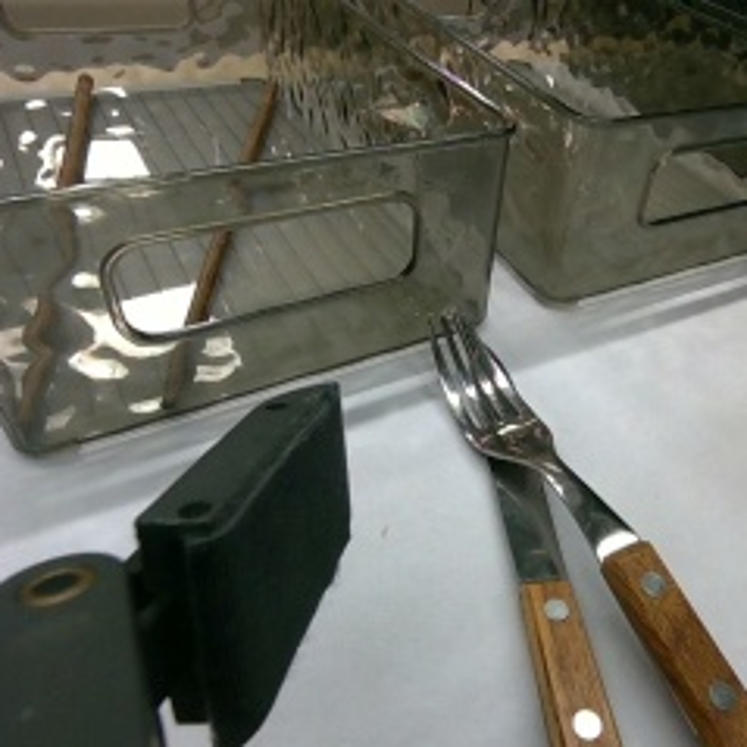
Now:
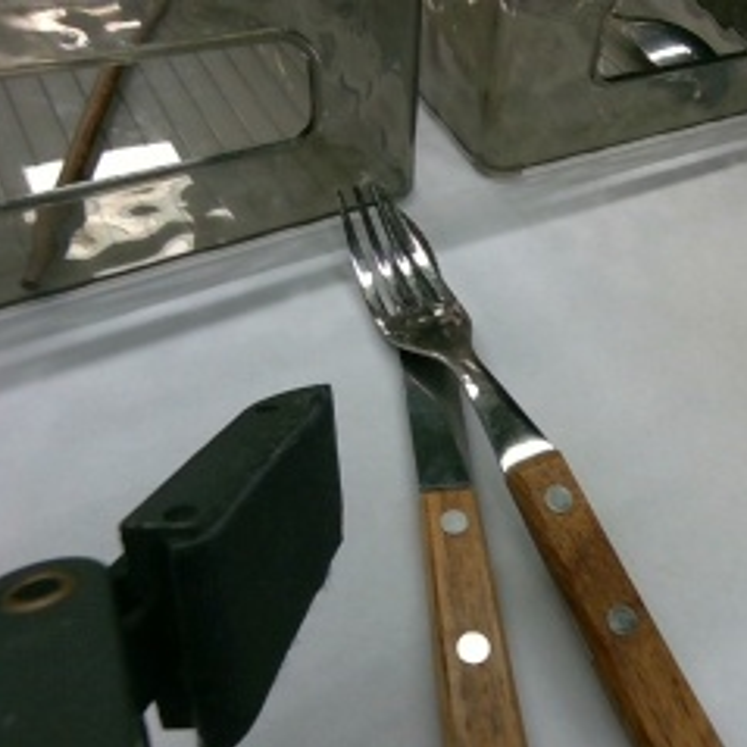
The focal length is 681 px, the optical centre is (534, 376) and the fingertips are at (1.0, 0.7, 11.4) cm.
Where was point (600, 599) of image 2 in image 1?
[700, 676]
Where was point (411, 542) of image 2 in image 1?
[515, 630]
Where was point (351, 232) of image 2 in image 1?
[439, 355]
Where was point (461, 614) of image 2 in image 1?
[572, 693]
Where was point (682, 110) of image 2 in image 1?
[713, 247]
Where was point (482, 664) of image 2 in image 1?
[597, 739]
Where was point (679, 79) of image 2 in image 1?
[711, 221]
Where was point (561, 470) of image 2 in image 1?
[652, 558]
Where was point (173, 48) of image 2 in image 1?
[309, 210]
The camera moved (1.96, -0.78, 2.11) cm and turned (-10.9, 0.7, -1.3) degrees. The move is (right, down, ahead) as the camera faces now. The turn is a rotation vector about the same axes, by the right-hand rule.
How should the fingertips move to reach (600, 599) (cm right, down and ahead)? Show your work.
In image 1: (700, 676)
Lens distortion: small
With the camera's turn undone = (700, 676) rotated by (10.9, -0.7, 1.3) degrees = (676, 534)
Parallax in x = 676 - 600 = 76 px
Pixels from centre = 676 - 534 = 142 px
Depth = (focal length * move right - pixels from centre * move ahead) / parallax = (681 * 1.96 - 142 * 2.11) / 76 = (1334.76 - 299.62) / 76 = 1035.14 / 76 = 13.6 cm
Right of the camera = (x - centre x) * depth / focal length = (600 - 534) * 13.6 / 681 = 1.3 cm
Down from the camera = (y - centre y) * depth / focal length = (599 - 376) * 13.6 / 681 = 4.5 cm
From the fingertips = (right, down, depth) - fingertips = (1.3, 4.5, 13.6) - (1.0, 0.7, 11.4) = (0.3, 3.8, 2.2) cm
Would closing now pinch that exact spot? no
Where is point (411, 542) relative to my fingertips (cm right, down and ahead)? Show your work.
In image 1: (515, 630)
Lens distortion: small
With the camera's turn undone = (515, 630) rotated by (10.9, -0.7, 1.3) degrees = (504, 490)
Parallax in x = 504 - 411 = 93 px
Pixels from centre = 504 - 534 = -30 px
Depth = (focal length * move right - pixels from centre * move ahead) / parallax = (681 * 1.96 - (-30) * 2.11) / 93 = (1334.76 - (-63.3)) / 93 = 1398.06 / 93 = 15.0 cm
Right of the camera = (x - centre x) * depth / focal length = (411 - 534) * 15.0 / 681 = -2.7 cm
Down from the camera = (y - centre y) * depth / focal length = (542 - 376) * 15.0 / 681 = 3.7 cm
From the fingertips = (right, down, depth) - fingertips = (-2.7, 3.7, 15.0) - (1.0, 0.7, 11.4) = (-3.7, 3.0, 3.6) cm
Would closing now pinch that exact spot? no
